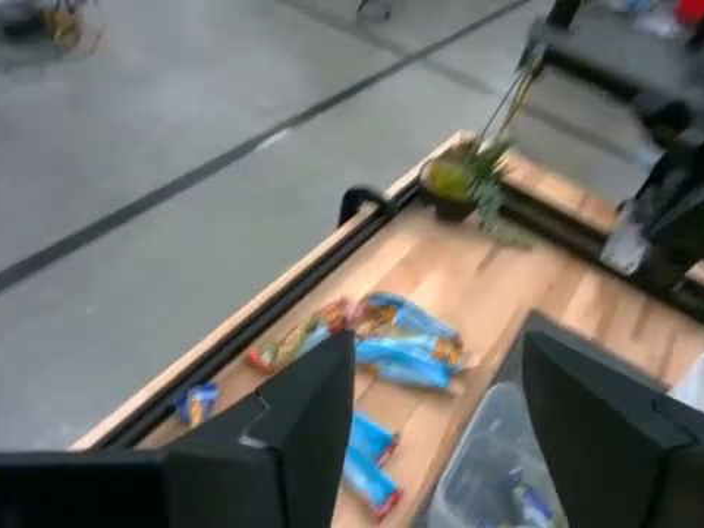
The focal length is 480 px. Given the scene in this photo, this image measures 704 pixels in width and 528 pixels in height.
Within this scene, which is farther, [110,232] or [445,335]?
[110,232]

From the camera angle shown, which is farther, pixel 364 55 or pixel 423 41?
pixel 423 41

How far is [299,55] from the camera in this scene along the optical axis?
286.0cm

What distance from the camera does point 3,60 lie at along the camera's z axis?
2.448 m

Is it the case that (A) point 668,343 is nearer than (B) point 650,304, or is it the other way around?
(A) point 668,343

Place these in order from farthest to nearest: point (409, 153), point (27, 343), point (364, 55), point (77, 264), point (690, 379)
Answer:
point (364, 55) → point (409, 153) → point (77, 264) → point (27, 343) → point (690, 379)

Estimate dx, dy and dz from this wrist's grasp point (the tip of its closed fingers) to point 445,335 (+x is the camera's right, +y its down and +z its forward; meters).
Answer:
(0.086, 0.060, 0.422)

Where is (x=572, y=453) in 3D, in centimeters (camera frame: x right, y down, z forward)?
(3.8, 3.2, 7.7)

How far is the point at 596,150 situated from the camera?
258.3 centimetres

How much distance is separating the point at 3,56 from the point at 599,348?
2974mm

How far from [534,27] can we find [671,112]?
70.3 centimetres

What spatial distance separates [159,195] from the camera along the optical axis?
6.267 feet

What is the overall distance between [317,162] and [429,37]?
5.739ft

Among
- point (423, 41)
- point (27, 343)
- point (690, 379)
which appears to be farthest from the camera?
point (423, 41)

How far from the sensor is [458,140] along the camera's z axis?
2.510 feet

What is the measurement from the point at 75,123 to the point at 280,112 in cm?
89.3

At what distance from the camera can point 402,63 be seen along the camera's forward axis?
9.707 feet

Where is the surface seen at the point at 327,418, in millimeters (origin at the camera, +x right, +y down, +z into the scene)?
(-4, 26, 81)

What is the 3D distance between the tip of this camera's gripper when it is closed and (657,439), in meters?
0.055

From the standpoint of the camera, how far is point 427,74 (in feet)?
9.556

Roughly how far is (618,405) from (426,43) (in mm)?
3536

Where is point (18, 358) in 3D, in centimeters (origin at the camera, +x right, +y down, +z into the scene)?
(-92.2, 26.3, 139.7)

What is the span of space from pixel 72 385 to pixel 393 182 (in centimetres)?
140.9

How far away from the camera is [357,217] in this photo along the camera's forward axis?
0.669 metres

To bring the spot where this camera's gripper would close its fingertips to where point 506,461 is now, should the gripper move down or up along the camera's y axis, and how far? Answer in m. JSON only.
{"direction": "down", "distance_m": 0.177}

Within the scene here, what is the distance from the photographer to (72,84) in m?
2.388

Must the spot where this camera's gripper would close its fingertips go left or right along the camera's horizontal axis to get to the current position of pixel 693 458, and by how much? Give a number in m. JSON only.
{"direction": "right", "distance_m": 0.019}
